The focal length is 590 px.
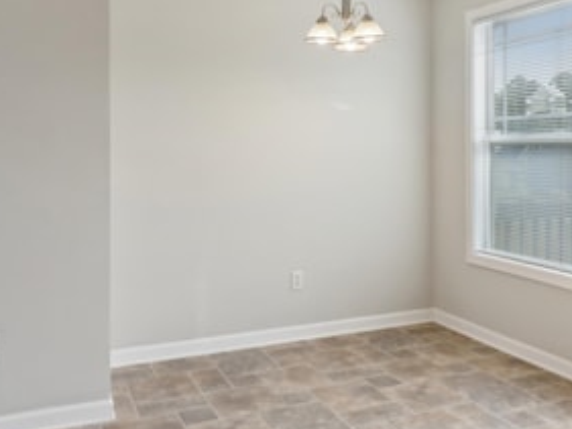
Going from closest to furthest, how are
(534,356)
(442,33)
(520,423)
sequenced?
(520,423) < (534,356) < (442,33)

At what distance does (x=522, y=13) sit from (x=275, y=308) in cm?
257

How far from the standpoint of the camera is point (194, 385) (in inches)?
136

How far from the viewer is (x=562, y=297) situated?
11.5ft

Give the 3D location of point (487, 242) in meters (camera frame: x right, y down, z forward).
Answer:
(1.45, 0.19, 4.21)

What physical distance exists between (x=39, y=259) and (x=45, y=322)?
30cm

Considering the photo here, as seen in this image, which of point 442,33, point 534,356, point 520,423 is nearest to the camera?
point 520,423

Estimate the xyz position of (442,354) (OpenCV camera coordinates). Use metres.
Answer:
(1.03, 0.90, 3.91)

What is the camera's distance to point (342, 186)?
4.35m

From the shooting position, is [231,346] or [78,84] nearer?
[78,84]

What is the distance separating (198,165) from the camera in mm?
3911

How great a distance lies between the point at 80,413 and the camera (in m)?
3.01

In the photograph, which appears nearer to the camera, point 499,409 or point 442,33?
point 499,409

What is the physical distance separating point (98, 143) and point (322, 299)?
205cm

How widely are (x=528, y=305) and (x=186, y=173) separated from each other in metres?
2.35

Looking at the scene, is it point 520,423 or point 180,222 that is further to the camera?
point 180,222

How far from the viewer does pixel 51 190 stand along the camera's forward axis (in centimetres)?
291

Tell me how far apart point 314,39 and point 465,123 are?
5.37 ft

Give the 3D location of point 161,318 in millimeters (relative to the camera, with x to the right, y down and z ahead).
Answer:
(-782, 649, 3902)

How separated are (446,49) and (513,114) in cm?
79

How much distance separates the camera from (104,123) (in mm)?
2972

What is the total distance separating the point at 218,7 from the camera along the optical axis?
12.7 feet

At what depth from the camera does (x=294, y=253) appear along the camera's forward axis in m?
4.23
